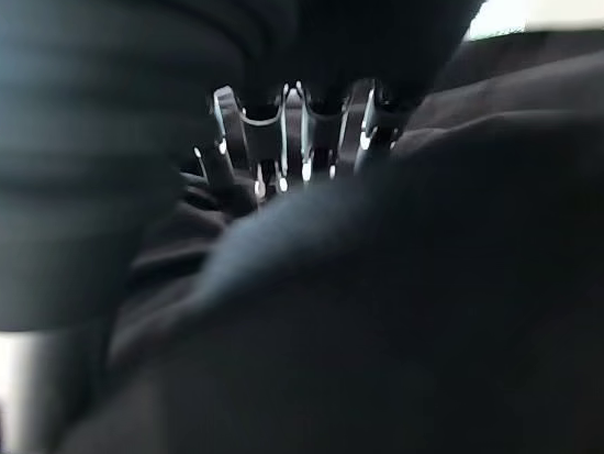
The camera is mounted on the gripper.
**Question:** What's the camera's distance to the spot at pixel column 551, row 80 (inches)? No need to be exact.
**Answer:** 6

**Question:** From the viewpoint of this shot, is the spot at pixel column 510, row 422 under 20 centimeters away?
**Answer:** yes

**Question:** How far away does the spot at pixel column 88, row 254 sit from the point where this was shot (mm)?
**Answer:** 59

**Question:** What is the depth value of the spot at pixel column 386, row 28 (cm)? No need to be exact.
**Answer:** 7

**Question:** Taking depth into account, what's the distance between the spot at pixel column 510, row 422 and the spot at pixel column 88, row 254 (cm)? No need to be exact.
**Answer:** 9

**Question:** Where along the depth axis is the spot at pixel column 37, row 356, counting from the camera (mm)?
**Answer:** 63

